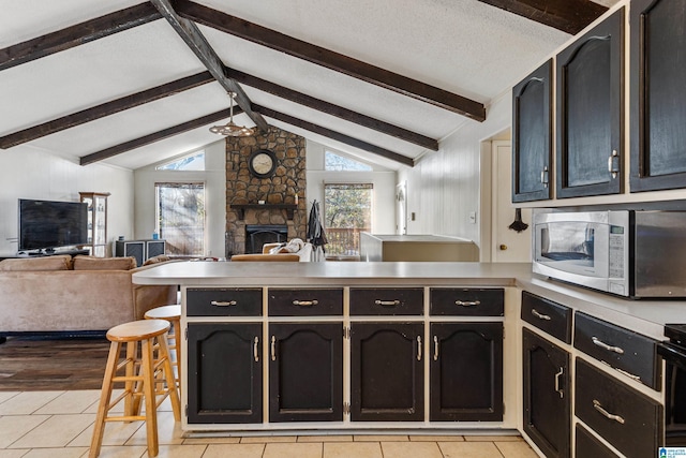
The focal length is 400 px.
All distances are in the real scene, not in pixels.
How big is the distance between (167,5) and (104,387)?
326cm

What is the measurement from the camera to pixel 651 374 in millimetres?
1216

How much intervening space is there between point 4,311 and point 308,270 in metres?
3.41

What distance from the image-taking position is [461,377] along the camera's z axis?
2141 mm

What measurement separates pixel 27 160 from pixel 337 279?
662cm

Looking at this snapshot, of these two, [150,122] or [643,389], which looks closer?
[643,389]

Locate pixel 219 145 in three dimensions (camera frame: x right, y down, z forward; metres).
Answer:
(-2.95, -1.99, 9.59)

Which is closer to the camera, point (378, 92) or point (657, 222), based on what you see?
point (657, 222)

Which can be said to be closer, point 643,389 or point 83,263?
point 643,389

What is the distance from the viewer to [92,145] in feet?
23.9

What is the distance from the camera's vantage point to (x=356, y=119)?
5703mm

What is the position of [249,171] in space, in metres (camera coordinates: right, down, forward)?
(-2.20, -1.36, 9.45)

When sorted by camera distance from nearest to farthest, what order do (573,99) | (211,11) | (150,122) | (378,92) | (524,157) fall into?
(573,99), (524,157), (211,11), (378,92), (150,122)

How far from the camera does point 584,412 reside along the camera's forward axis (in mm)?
1549

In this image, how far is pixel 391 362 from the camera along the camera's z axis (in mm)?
2139

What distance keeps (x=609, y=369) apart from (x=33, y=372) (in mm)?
3807

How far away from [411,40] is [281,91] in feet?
9.78

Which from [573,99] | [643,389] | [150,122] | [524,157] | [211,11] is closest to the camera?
[643,389]

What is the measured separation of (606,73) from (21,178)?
7.57m

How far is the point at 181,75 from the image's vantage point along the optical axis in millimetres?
5637

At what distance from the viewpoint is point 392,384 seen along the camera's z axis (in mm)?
2143

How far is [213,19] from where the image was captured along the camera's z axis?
383 centimetres

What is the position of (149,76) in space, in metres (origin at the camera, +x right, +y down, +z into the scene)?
(-2.59, -2.04, 5.39)
